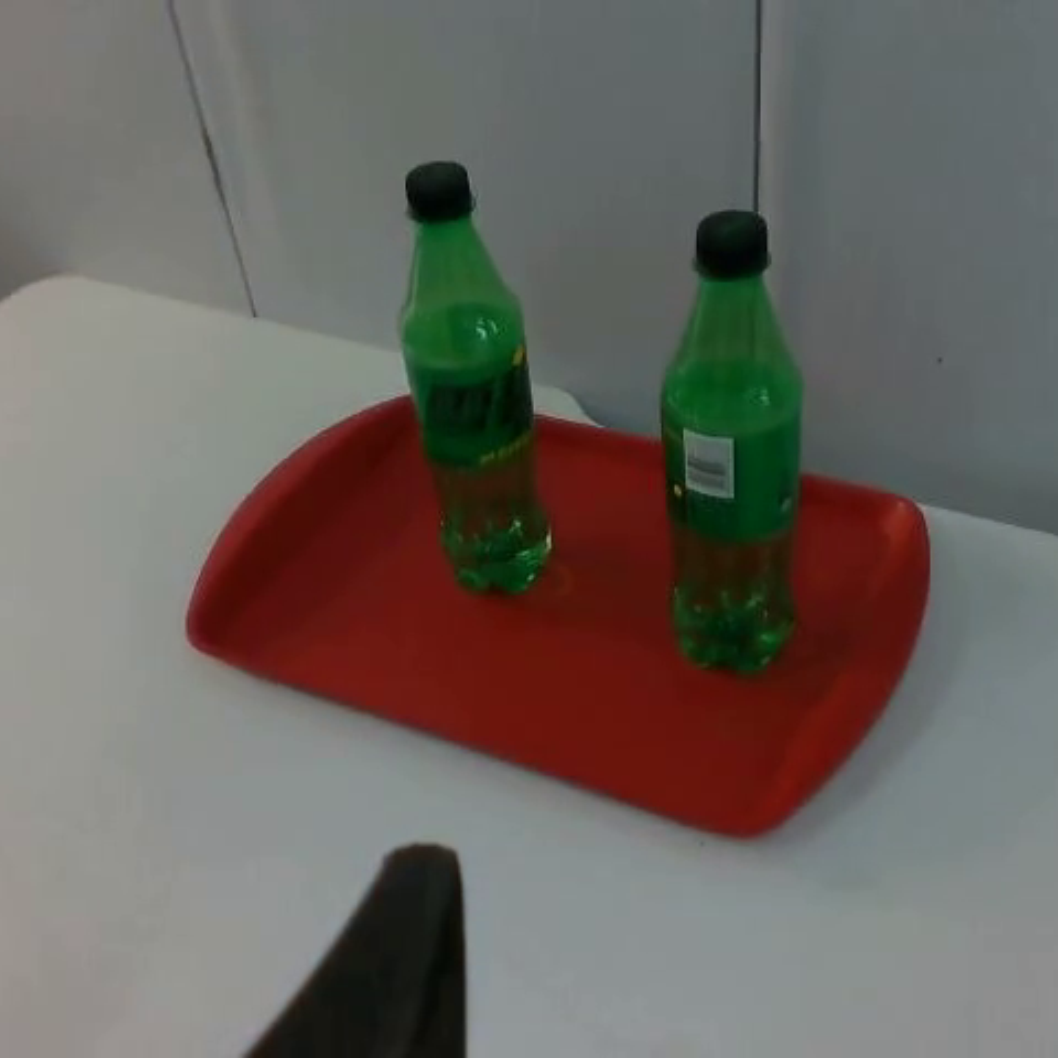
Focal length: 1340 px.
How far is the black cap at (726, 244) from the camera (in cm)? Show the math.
True size: about 2.7 cm
Endpoints: (697, 244), (765, 244)
Size in pixels = 765 - 697 = 68 px
Distance = focal length * true size / size in pixels = 1340 * 2.7 / 68 = 53.2 cm
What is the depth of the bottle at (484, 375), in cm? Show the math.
True size: about 5.9 cm
Endpoints: (410, 386), (528, 369)
Size in pixels = sqrt((528 - 410)^2 + (386 - 369)^2) = 119 px
Distance = focal length * true size / size in pixels = 1340 * 5.9 / 119 = 66.4 cm
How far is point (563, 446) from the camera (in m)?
0.839
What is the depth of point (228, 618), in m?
0.745
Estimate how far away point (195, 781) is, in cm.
67.1
